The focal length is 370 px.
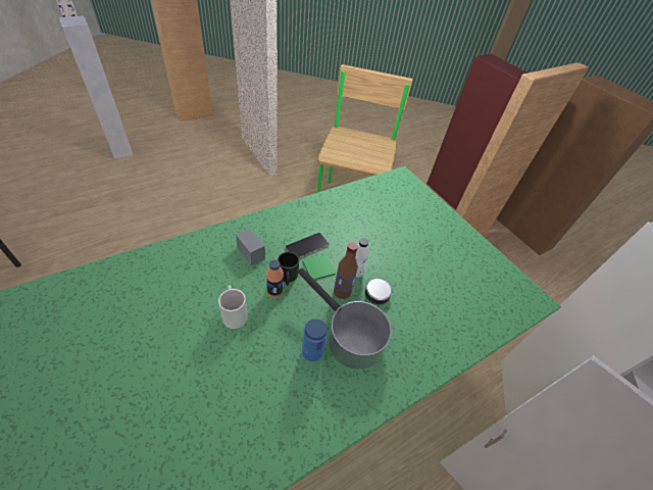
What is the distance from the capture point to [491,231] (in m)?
2.554

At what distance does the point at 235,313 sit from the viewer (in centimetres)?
102.8

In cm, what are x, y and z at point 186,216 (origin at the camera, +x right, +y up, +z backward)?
(-90.6, 18.1, -235.8)

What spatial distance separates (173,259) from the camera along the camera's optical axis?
4.046 ft

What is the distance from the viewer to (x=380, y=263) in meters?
1.311

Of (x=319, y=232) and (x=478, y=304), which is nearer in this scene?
(x=478, y=304)

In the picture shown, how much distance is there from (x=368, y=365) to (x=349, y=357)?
8.0 centimetres

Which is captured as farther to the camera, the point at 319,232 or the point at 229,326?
the point at 319,232

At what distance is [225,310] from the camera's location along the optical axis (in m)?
1.015

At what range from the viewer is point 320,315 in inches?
45.07

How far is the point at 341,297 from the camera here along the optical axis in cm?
118.8

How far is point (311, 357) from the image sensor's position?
3.343 ft

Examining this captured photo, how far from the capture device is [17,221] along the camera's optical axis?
7.215 feet

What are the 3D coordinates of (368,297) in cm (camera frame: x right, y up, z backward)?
(13.8, -17.1, -118.7)

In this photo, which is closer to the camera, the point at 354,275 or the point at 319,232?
the point at 354,275

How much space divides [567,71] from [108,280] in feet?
6.537

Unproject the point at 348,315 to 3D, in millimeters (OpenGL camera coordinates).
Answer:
(68, -219, -1128)

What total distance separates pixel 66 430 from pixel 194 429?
29.5 centimetres

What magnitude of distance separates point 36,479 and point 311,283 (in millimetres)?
770

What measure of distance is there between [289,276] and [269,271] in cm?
8.8

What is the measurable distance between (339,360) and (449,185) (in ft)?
6.435
